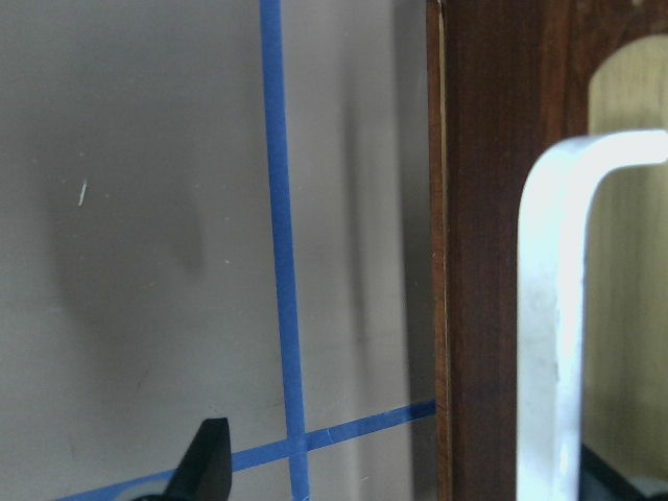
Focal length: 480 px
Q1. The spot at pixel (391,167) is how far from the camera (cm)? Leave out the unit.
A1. 26

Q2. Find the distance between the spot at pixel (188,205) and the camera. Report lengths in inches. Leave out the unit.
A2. 9

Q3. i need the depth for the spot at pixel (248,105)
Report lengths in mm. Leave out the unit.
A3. 223

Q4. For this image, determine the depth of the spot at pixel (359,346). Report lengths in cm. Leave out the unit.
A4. 26

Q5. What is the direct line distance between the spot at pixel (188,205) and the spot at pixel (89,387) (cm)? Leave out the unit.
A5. 9

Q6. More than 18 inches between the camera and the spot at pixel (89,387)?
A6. no

